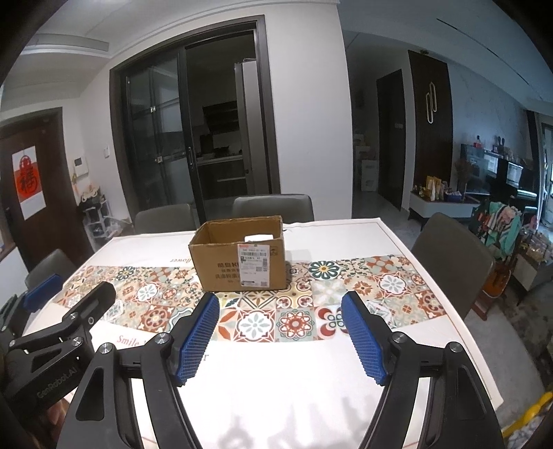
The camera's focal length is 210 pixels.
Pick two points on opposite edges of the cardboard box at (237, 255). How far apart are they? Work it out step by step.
Physical span ≈ 20.9 cm
Edge pixels: (235, 218), (239, 291)
Apparent span = √((239 - 235)² + (291 - 218)²) = 73 px
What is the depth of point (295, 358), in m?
0.366
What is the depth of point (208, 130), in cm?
339.0
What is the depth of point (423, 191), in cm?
212.5
